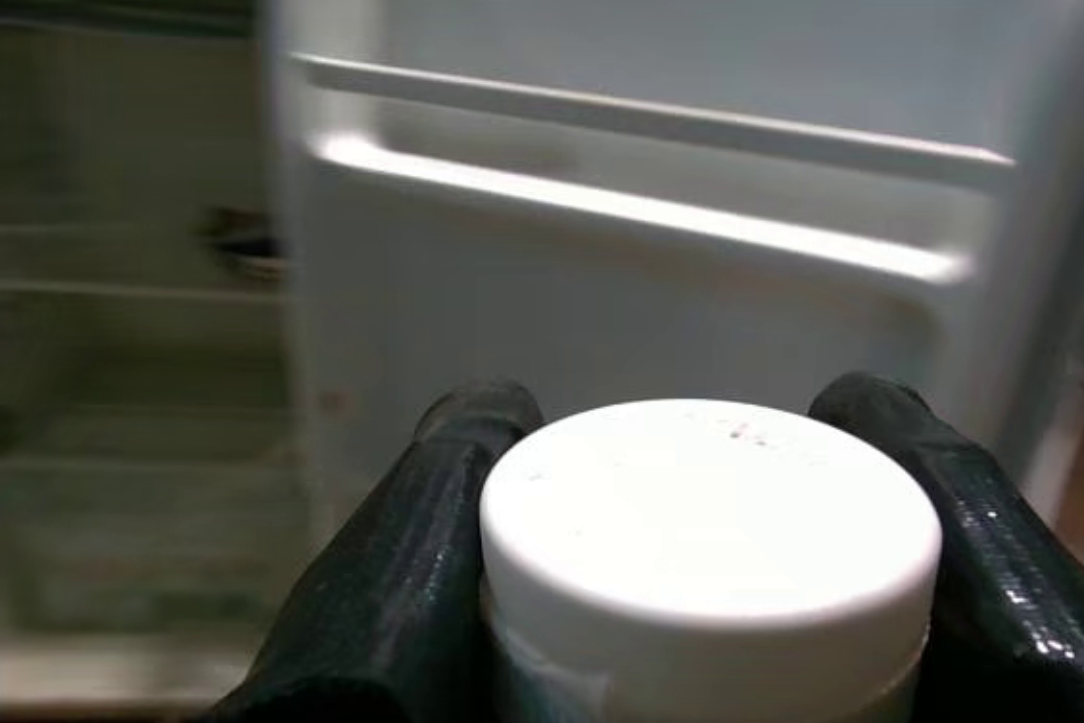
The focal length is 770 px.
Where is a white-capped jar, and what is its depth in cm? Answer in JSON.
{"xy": [710, 570], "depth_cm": 5.7}
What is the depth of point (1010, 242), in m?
0.279
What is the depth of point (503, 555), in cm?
6.0
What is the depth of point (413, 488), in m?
0.069
